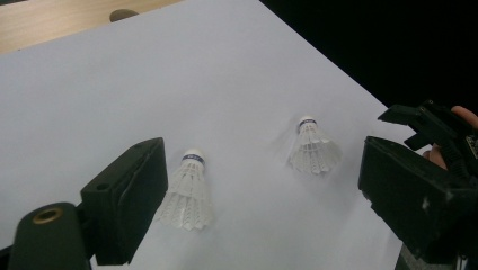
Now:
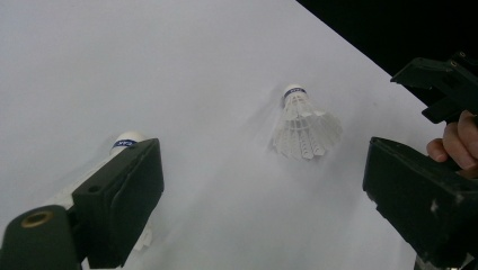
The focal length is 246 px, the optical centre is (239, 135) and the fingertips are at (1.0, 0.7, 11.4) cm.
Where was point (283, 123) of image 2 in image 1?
[298, 146]
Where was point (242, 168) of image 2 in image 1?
[267, 178]
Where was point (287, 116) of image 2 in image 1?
[301, 140]
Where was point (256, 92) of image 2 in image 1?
[278, 121]
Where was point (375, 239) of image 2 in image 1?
[366, 237]
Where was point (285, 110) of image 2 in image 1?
[300, 136]
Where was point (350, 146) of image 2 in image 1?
[349, 165]
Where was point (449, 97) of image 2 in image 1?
[421, 132]
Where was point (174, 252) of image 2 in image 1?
[218, 238]
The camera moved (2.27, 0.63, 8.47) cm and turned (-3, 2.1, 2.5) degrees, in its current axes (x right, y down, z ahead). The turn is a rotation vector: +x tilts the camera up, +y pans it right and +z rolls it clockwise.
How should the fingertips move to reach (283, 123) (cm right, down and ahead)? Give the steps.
Same point in image 1: (298, 146)
Lens distortion: small
With the camera's turn undone = (298, 146) rotated by (3, -2.1, -2.5) degrees = (289, 131)
Disparity in y = 131 - 123 = 8 px, too small to triangulate
Estimated depth ≈ 25.2 cm
Right of the camera = (x - centre x) * depth / focal length = (283 - 239) * 25.2 / 246 = 4.5 cm
Down from the camera = (y - centre y) * depth / focal length = (123 - 135) * 25.2 / 246 = -1.2 cm
Offset = (right, down, depth) - fingertips = (4.5, -1.2, 25.2) - (1.0, 0.7, 11.4) = (3.5, -1.9, 13.8) cm
If I closed now, would that point be between the fingertips? no
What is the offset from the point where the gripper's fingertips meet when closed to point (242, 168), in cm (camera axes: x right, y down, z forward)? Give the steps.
Same point in image 1: (267, 178)
Lens distortion: small
With the camera's turn undone = (267, 178) rotated by (3, -2.1, -2.5) degrees = (259, 164)
Disparity in x = 259 - 242 = 17 px
Pixels from centre = 259 - 239 = 20 px
Depth = (focal length * move right - pixels from centre * move ahead) / disparity = (246 * 2.27 - 20 * 8.47) / 17 = (558.42 - 169.4) / 17 = 389.02 / 17 = 22.9 cm
Right of the camera = (x - centre x) * depth / focal length = (242 - 239) * 22.9 / 246 = 0.3 cm
Down from the camera = (y - centre y) * depth / focal length = (168 - 135) * 22.9 / 246 = 3.1 cm
Offset = (right, down, depth) - fingertips = (0.3, 3.1, 22.9) - (1.0, 0.7, 11.4) = (-0.7, 2.4, 11.5) cm
If I closed now, would that point be between the fingertips? no
